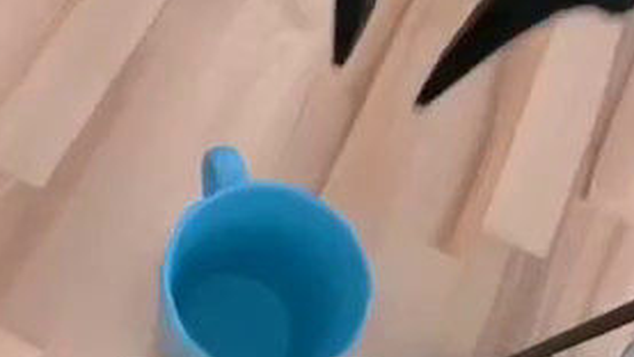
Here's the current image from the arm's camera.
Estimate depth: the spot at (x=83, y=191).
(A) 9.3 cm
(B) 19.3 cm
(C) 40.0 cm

C

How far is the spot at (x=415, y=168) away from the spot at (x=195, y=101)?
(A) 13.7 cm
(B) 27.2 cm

A

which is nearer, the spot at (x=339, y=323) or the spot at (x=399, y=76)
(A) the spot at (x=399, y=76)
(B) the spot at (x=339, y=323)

B

